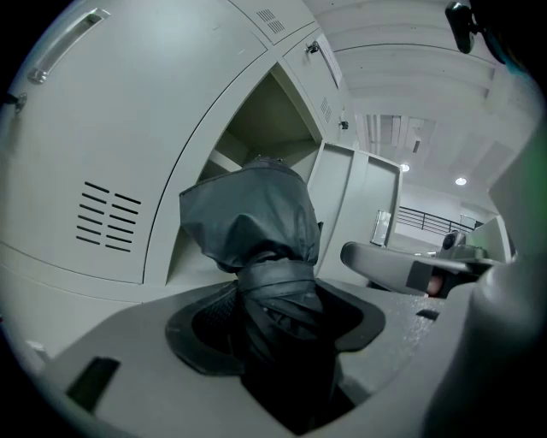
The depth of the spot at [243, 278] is 86 mm.
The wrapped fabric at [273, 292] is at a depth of 77 mm.
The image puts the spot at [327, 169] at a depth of 344 mm.
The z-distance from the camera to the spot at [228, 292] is 80 mm.
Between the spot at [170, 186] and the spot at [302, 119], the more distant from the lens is the spot at [302, 119].
